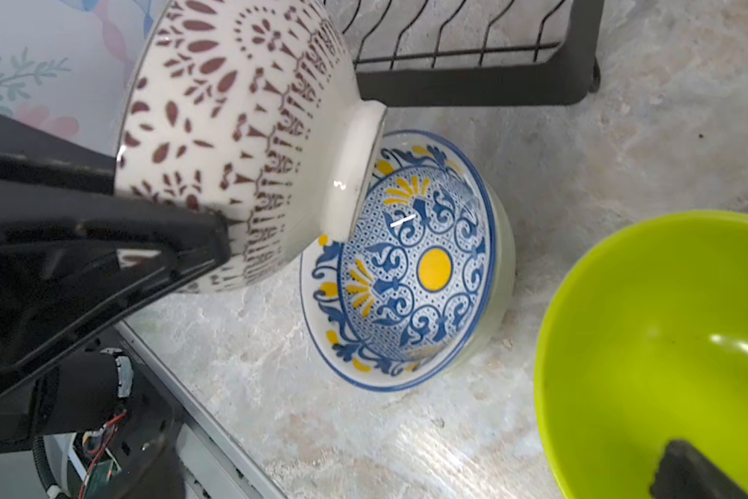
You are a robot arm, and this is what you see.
The straight-line distance between the gripper tips and the blue-and-yellow bowl @ (x=406, y=262) is twenty-one centimetres.
